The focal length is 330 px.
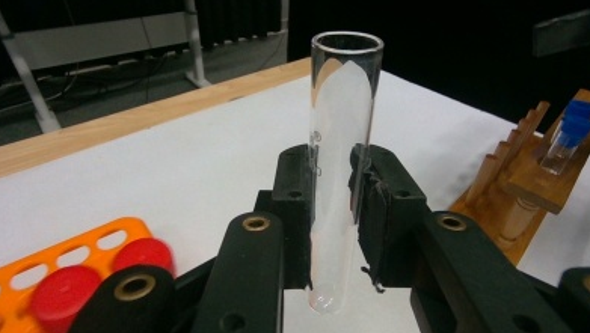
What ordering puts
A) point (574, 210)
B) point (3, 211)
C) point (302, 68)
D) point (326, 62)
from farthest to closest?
point (302, 68), point (574, 210), point (3, 211), point (326, 62)

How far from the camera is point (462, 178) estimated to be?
360 mm

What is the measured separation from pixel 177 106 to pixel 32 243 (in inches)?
10.67

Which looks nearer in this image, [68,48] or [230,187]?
[230,187]

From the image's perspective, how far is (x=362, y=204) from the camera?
82mm

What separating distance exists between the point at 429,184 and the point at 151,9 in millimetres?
1965

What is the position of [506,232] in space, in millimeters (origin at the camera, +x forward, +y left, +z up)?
(253, -167, -52)

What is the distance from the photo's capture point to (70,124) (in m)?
1.489

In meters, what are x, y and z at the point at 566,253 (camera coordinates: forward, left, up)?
(0.285, -0.243, -0.078)

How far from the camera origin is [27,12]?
4.821ft

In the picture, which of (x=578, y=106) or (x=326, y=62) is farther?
(x=578, y=106)

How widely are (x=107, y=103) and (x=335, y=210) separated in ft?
6.144

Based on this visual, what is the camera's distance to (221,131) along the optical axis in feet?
1.341

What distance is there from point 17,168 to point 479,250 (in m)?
0.452

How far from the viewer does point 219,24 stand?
2.238 meters

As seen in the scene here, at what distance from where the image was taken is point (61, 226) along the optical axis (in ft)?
0.925

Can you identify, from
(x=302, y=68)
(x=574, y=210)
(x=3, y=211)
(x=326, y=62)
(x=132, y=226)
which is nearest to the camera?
(x=326, y=62)

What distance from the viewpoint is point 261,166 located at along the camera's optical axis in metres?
0.359

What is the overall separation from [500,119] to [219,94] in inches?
16.91

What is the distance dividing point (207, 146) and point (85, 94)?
1699 millimetres

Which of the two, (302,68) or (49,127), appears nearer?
(302,68)

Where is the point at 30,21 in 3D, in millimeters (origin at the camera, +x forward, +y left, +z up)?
(1488, 1189, 654)

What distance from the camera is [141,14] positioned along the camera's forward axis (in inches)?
71.05
